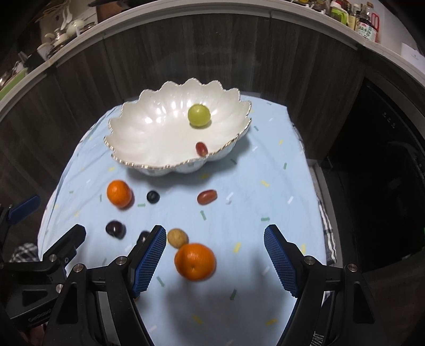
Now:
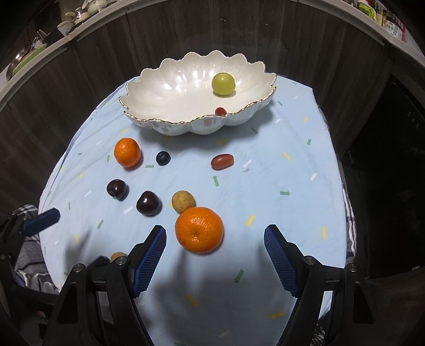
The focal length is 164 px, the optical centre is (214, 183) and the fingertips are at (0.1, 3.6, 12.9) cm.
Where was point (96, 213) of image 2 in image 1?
[98, 252]
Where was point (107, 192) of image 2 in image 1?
[107, 232]
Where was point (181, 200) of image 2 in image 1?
[176, 237]
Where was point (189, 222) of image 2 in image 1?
[186, 257]
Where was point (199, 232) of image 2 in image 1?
[196, 265]
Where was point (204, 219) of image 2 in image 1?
[199, 253]
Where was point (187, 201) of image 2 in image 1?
[181, 238]
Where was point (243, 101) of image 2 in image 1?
[220, 132]
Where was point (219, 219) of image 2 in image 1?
[211, 251]
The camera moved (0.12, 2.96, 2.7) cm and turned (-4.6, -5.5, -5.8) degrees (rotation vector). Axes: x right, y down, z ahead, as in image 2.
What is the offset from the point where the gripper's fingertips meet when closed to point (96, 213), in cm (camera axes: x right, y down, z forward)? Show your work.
Same point in image 1: (98, 252)
Lens distortion: too large to triangulate
Estimated depth ≈ 19.2 cm
Right of the camera ≈ -17.5 cm
Down from the camera ≈ 4.5 cm
Offset = (right, down, depth) - fingertips = (-17.5, 4.5, 19.2) - (0.1, 3.6, 12.9) = (-17.6, 0.9, 6.3) cm
Between the fingers? no
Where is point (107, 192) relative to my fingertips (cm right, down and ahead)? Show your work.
Same point in image 1: (107, 232)
Lens distortion: too large to triangulate
Estimated depth ≈ 19.3 cm
Right of the camera ≈ -14.8 cm
Down from the camera ≈ 1.2 cm
Offset = (right, down, depth) - fingertips = (-14.8, 1.2, 19.3) - (0.1, 3.6, 12.9) = (-14.9, -2.4, 6.4) cm
Between the fingers? no
